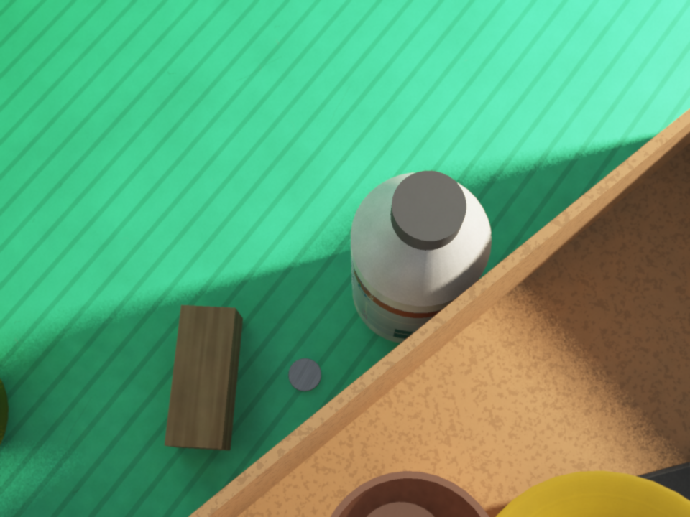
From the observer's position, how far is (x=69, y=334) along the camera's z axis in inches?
17.13

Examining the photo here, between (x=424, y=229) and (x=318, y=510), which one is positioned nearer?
(x=424, y=229)

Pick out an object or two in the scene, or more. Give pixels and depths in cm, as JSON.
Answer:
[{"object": "block", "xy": [204, 378], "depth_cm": 39.9}]

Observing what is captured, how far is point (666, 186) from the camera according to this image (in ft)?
1.478

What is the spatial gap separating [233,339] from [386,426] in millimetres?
96

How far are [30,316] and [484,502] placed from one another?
0.274 m

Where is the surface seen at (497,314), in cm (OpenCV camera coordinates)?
(8.6, 3.2, 43.1)

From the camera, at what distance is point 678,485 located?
396 mm

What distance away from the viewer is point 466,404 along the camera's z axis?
0.417m

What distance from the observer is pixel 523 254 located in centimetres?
31.9

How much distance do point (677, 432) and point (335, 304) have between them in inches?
7.82

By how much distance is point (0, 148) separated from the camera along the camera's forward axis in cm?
46.8

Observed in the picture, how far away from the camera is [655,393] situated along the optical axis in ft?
1.369

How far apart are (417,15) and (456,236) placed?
0.225m

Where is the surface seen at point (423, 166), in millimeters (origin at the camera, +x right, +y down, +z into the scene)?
(48, -56, 460)

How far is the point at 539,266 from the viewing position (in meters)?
0.434

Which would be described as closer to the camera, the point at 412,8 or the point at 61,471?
the point at 61,471

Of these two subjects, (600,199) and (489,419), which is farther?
(489,419)
